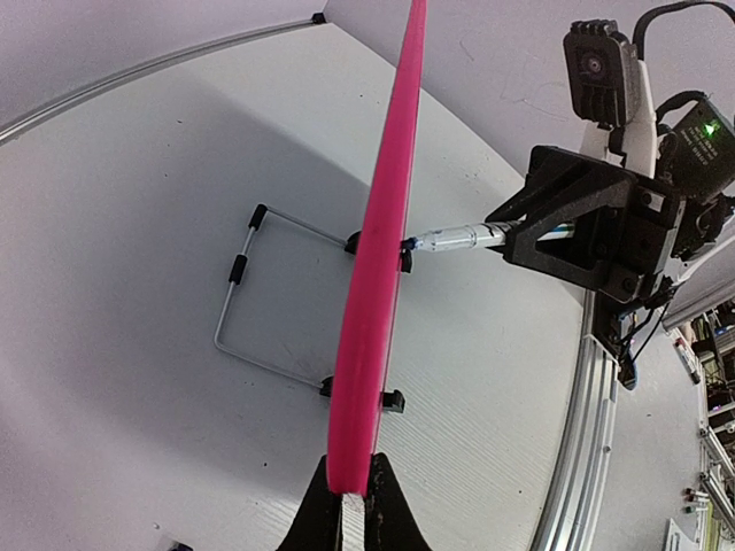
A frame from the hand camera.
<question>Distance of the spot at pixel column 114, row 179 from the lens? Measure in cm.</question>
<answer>Maybe 32.4 cm.</answer>
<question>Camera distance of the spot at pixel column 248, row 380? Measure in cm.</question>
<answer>I'd estimate 29.8 cm.</answer>
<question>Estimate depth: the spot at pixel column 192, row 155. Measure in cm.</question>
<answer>Approximately 38.1 cm.</answer>
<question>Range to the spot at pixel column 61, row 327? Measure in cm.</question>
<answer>24.3 cm, roughly.</answer>
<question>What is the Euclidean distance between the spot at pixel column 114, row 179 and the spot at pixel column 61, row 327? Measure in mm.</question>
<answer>Roughly 156 mm.</answer>
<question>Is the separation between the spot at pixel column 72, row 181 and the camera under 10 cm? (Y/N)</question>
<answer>N</answer>
